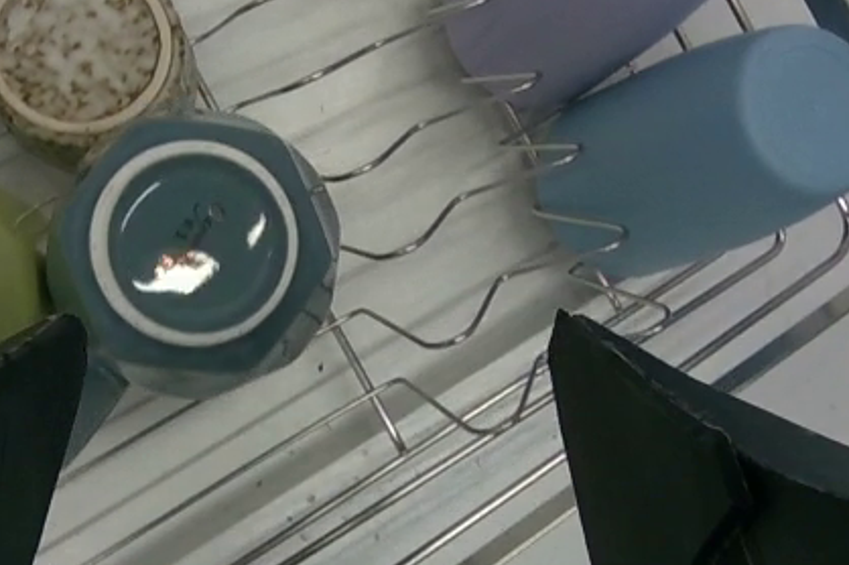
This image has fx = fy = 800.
When the gripper slides sideways to push the speckled cup located at (82, 43), which side of the gripper trails, left or right, from the camera's view?
right
To set a sponge in the same half of the image as the part of the dish rack located at (244, 541), should the robot put it in the right or left half?
left
Dragging the teal cup located at (193, 242) to the left in the image: toward the centre or away from the centre?
away from the centre
